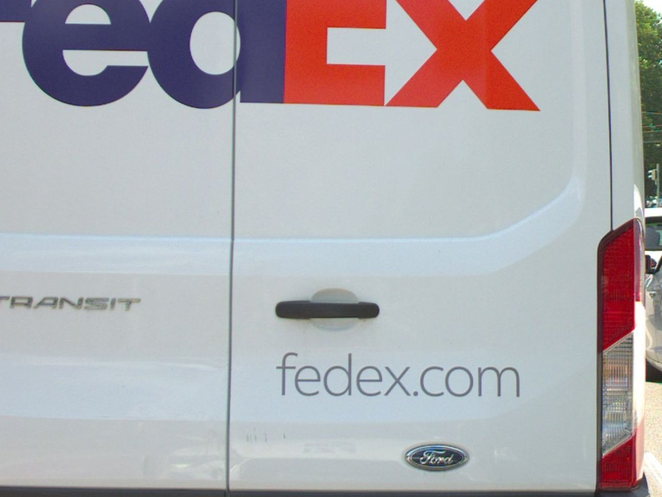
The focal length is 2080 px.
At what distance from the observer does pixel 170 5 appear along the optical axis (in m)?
4.85

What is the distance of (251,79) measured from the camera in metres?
4.78

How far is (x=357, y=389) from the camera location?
15.5ft

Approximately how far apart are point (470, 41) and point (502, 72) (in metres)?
0.10

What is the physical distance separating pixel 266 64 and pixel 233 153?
0.22 meters

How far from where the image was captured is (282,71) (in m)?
4.79

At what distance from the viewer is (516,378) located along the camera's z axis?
476 cm

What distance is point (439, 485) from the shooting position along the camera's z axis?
4708 mm

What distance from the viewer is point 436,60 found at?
4.82 meters

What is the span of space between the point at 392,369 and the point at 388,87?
643mm

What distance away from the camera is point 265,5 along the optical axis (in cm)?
482

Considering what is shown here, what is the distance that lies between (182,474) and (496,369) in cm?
75

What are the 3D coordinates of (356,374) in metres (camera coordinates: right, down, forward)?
(0.06, 0.29, 4.76)

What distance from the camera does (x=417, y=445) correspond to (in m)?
4.72

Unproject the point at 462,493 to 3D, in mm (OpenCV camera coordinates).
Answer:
(300, 552, 4722)

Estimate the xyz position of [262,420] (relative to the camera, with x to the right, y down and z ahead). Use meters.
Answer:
(-0.16, 0.39, 4.72)

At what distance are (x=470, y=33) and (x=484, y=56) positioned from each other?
0.21 feet

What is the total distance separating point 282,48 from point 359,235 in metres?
0.46
